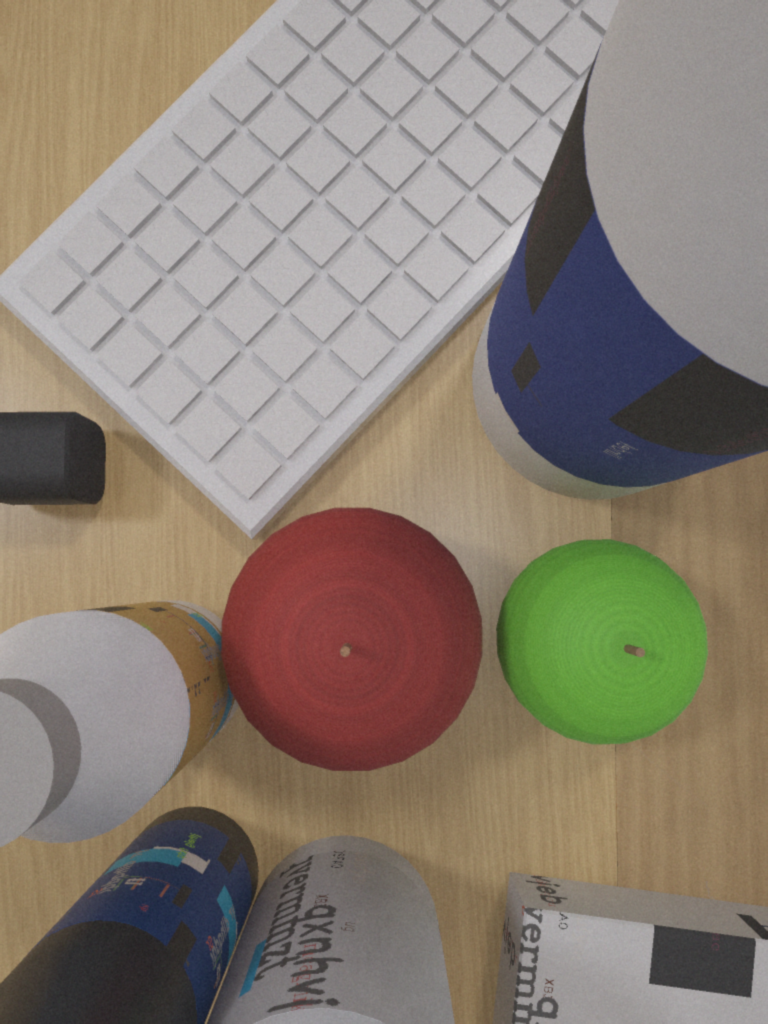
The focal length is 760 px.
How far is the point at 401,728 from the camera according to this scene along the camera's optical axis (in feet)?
0.67

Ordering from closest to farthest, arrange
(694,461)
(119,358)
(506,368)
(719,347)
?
(719,347), (694,461), (506,368), (119,358)

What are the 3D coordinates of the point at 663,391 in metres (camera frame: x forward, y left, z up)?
(0.142, -0.052, 0.023)

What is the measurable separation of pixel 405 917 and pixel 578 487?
0.14 metres

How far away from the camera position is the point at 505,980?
0.815 feet

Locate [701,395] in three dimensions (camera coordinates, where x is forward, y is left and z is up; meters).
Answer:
(0.135, -0.057, 0.021)

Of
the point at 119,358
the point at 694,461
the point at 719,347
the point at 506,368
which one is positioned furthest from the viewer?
the point at 119,358

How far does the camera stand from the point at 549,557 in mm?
236

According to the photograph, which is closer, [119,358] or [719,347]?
[719,347]

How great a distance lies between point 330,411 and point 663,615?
0.12m

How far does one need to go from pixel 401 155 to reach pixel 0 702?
21.9cm

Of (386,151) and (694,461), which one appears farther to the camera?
(386,151)

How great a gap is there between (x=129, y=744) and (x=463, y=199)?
0.21 metres

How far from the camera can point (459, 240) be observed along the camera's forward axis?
265 mm

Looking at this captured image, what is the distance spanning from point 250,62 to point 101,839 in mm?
281

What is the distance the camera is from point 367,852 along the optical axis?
0.828 feet

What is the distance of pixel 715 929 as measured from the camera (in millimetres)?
238

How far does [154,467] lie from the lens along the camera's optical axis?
0.28 meters

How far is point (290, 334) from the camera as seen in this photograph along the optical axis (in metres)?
0.26

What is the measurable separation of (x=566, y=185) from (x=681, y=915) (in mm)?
227

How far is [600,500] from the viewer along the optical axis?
10.84 inches

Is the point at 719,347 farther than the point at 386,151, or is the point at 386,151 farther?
the point at 386,151

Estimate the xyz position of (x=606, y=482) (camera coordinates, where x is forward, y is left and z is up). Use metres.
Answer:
(0.230, -0.067, 0.009)
